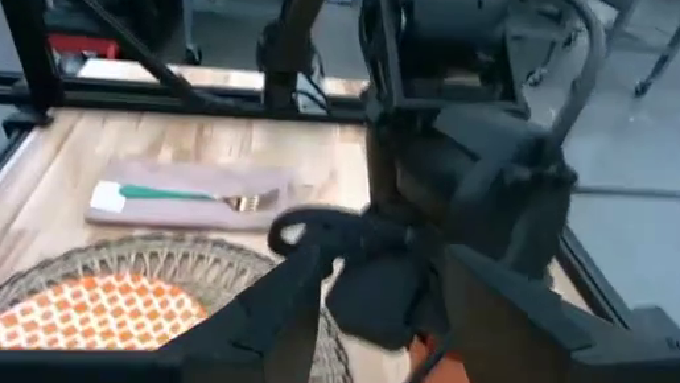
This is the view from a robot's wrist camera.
real distance the surface at (33, 85) to the surface at (626, 75) ... 433 cm.
d_depth(the surface at (626, 75), the surface at (124, 135)) ... 304 cm.
the surface at (530, 361) depth value ... 7 cm.
depth to the surface at (481, 334) ... 8 cm.
the surface at (630, 200) depth value ... 226 cm.
the surface at (300, 60) z-depth ... 65 cm.
